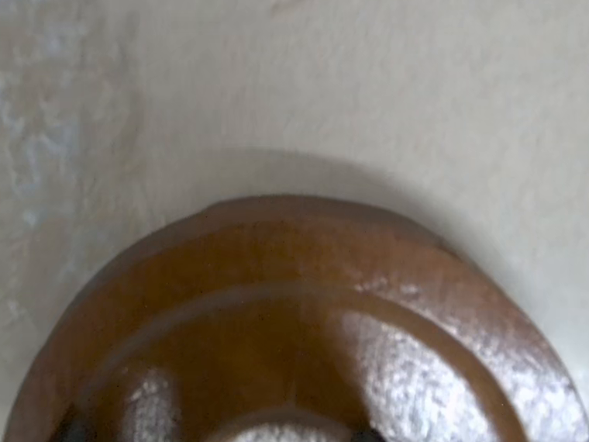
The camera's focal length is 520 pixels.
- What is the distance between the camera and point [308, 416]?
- ~0.091 meters
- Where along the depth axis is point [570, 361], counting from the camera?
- ~0.106 meters
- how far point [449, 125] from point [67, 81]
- ~0.064 meters
